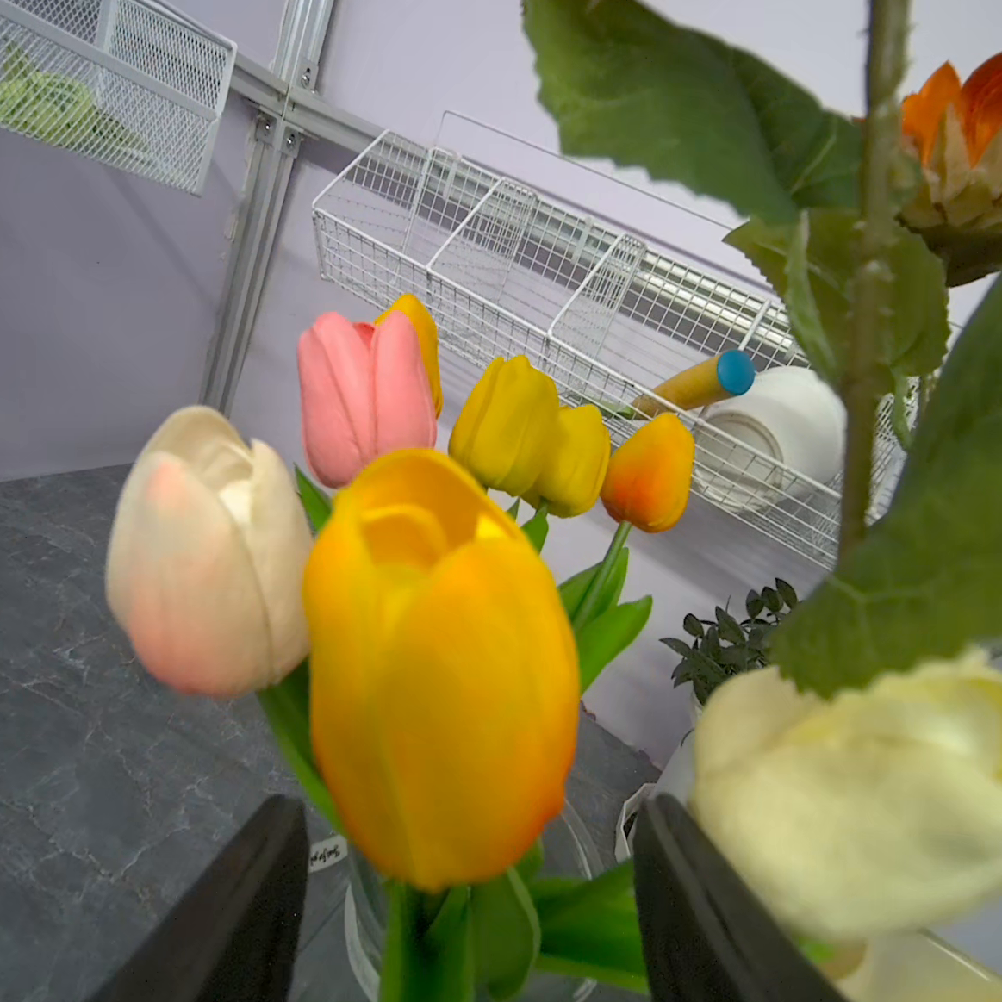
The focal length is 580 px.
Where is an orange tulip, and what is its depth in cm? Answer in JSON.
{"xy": [647, 479], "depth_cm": 21.1}
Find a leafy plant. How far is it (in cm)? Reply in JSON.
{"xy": [728, 648], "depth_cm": 40.7}
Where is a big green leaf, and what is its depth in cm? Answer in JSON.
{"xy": [659, 98], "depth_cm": 8.1}
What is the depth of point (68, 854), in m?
0.304
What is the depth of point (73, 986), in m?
0.262
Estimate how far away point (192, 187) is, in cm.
44.2
